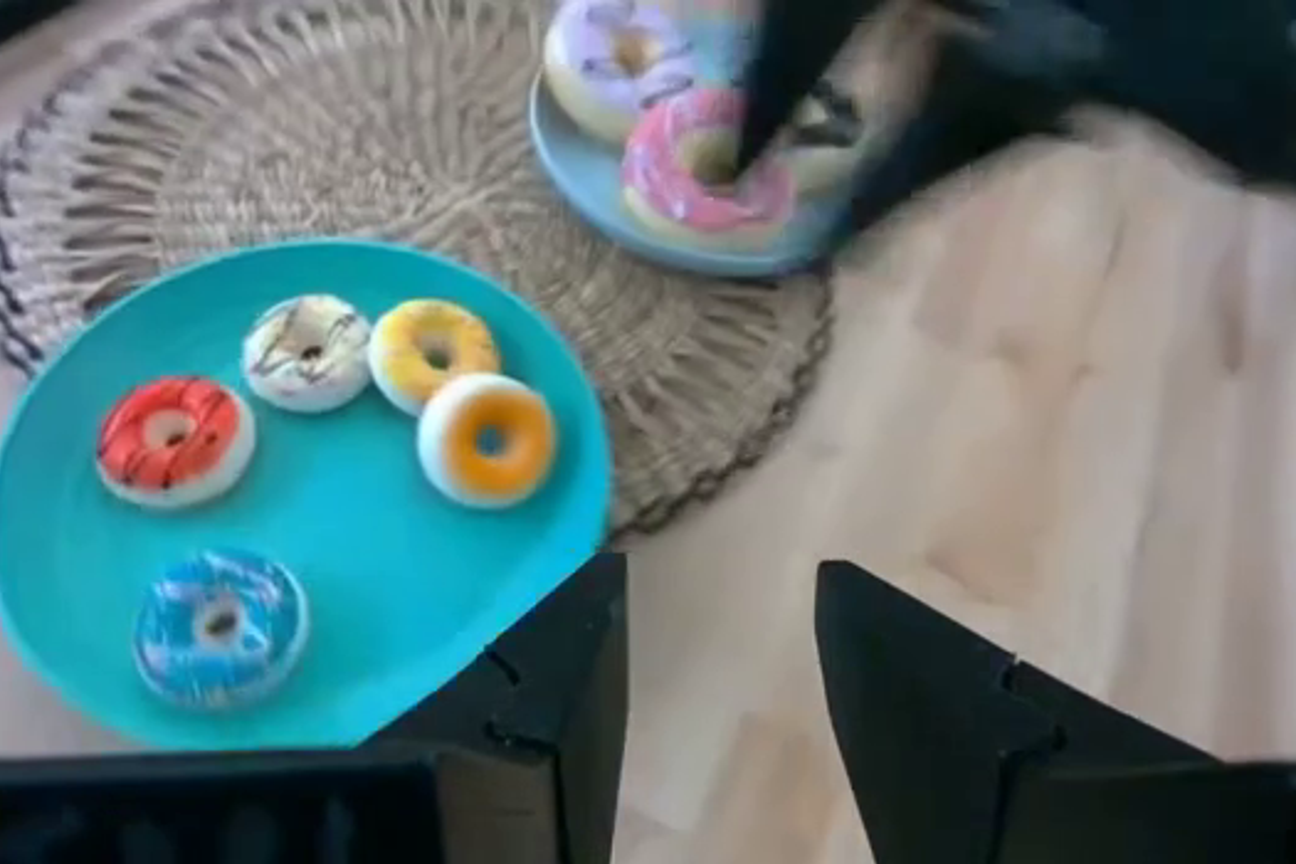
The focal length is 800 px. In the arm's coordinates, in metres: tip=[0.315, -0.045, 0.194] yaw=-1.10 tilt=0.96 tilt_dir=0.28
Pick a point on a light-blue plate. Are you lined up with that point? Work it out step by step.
Light-blue plate: at (581, 181)
Spot straight below the gripper: (542, 821)
Gap right in the image: about -0.010 m (measured parallel to the ground, though from here the point appears right of the landing spot)
Gap up in the image: about 0.274 m
Image right, in the arm's axes = (cos(yaw), sin(yaw)) = (cos(-1.10), sin(-1.10)) = (0.454, -0.891)
Image up, in the arm's axes = (-sin(yaw), cos(yaw)) = (0.891, 0.454)
Move = gap right * image right + gap up * image up = -0.010 * (0.454, -0.891) + 0.274 * (0.891, 0.454) = (0.240, 0.133) m
Target = tip + move = (0.315, -0.045) + (0.240, 0.133) = (0.555, 0.088) m
Length of the move = sqrt(0.240^2 + 0.133^2) = 0.274 m
Lined up (within 0.02 m)? 0.274 >= 0.02, so no
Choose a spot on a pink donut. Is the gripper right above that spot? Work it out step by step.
Pink donut: at (699, 169)
Spot straight below the gripper: (542, 821)
Gap right in the image: about 0.044 m
Gap up in the image: about 0.277 m
Image right, in the arm's axes = (cos(yaw), sin(yaw)) = (cos(-1.10), sin(-1.10)) = (0.454, -0.891)
Image up, in the arm's axes = (-sin(yaw), cos(yaw)) = (0.891, 0.454)
Move = gap right * image right + gap up * image up = 0.044 * (0.454, -0.891) + 0.277 * (0.891, 0.454) = (0.267, 0.087) m
Target = tip + move = (0.315, -0.045) + (0.267, 0.087) = (0.582, 0.042) m
Length of the move = sqrt(0.267^2 + 0.087^2) = 0.281 m
Lined up (within 0.02 m)? 0.281 >= 0.02, so no
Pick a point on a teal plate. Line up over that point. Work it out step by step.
Teal plate: at (65, 615)
Spot straight below the gripper: (542, 821)
Gap right in the image: about -0.157 m
Gap up in the image: about 0.051 m
Image right, in the arm's axes = (cos(yaw), sin(yaw)) = (cos(-1.10), sin(-1.10)) = (0.454, -0.891)
Image up, in the arm's axes = (-sin(yaw), cos(yaw)) = (0.891, 0.454)
Move = gap right * image right + gap up * image up = -0.157 * (0.454, -0.891) + 0.051 * (0.891, 0.454) = (-0.026, 0.163) m
Target = tip + move = (0.315, -0.045) + (-0.026, 0.163) = (0.289, 0.118) m
Length of the move = sqrt((-0.026)^2 + 0.163^2) = 0.165 m
Lined up to begin with (within 0.02 m)? 0.165 >= 0.02, so no
